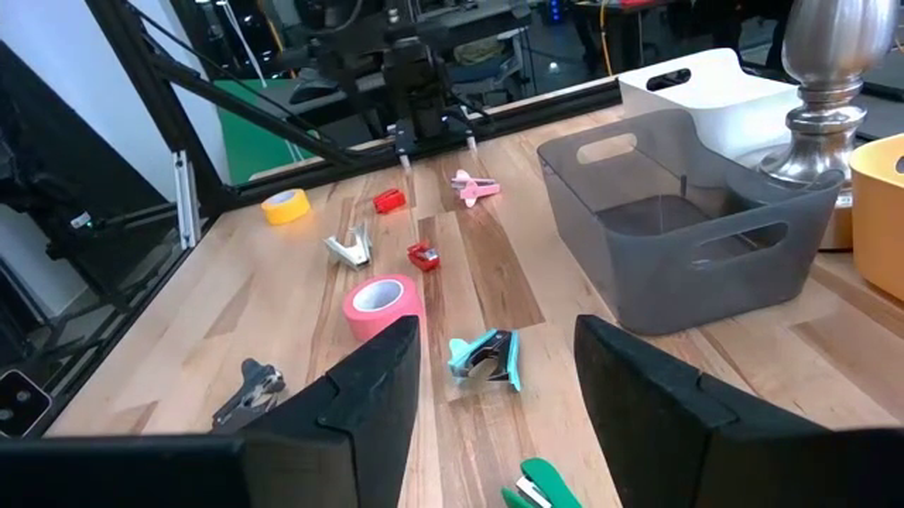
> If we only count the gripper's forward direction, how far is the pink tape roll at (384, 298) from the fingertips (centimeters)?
Roughly 25.1 centimeters ahead of the tips.
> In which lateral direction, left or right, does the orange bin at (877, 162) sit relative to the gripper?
My answer: right.
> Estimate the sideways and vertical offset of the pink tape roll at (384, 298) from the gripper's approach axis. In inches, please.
Shift 3.0 inches to the left and 4.5 inches down.
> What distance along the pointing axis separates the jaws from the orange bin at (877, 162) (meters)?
About 0.179 meters, forward only.
